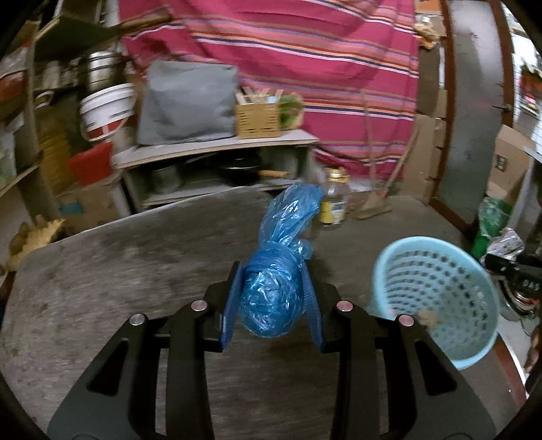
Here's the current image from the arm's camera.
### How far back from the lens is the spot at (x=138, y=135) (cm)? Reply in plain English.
It's 78.6 cm away.

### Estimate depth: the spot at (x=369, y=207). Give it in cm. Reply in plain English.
126.7 cm, roughly.

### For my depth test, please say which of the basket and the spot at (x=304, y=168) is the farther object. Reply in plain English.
The spot at (x=304, y=168) is the more distant one.

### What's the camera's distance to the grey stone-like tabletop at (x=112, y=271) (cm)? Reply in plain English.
27.3 cm or so.

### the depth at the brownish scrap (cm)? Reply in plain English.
Roughly 31.5 cm from the viewpoint.

